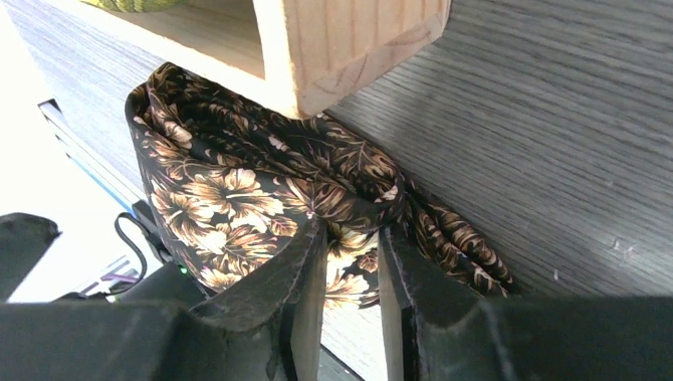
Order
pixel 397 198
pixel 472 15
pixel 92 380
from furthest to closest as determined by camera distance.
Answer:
pixel 397 198, pixel 472 15, pixel 92 380

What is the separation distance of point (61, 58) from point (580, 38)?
380 mm

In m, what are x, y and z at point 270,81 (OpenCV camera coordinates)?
(-0.011, -0.018, 0.072)

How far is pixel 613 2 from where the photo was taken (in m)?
0.074

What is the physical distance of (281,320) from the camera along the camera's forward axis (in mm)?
68

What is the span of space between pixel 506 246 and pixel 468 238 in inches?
0.44

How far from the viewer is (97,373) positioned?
0.105ft

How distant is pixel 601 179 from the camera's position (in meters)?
0.093

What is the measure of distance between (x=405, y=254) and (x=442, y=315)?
0.037 m

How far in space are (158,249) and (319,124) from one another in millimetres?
333

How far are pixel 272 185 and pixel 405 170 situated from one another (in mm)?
42

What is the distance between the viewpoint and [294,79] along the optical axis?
0.224 feet

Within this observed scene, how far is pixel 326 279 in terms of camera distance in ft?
0.478

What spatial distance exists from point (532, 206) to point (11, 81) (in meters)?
0.562

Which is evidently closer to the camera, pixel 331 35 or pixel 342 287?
pixel 331 35

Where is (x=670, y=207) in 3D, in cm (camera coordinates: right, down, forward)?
(7.0, 0.4, 8.6)

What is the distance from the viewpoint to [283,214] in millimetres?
139

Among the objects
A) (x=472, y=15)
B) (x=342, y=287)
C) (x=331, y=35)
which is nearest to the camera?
(x=331, y=35)

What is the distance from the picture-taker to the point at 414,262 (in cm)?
10.1

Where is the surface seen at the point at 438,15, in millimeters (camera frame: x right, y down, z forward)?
(22, -38, 93)

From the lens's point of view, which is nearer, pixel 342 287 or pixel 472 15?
pixel 472 15

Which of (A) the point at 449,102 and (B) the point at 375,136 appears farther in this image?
(B) the point at 375,136

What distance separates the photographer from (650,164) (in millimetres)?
85
